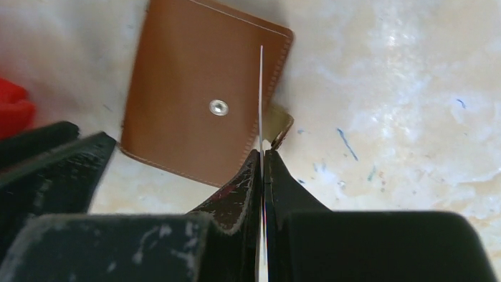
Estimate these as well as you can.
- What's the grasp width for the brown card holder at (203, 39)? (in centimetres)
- 7.6 centimetres
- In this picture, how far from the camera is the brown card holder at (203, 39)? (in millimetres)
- 156 millimetres
